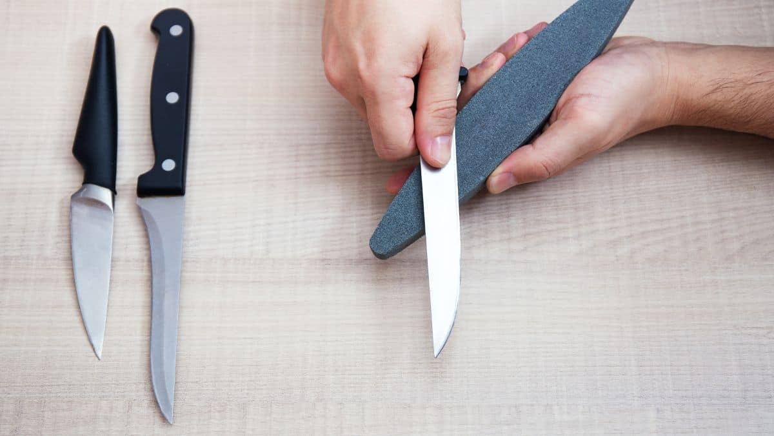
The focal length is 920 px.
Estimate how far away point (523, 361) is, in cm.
55.1
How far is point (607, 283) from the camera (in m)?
0.566
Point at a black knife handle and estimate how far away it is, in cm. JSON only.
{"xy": [169, 104], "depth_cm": 59.3}
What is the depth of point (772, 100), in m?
0.587
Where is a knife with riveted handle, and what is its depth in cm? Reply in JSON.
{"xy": [168, 192], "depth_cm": 57.6}
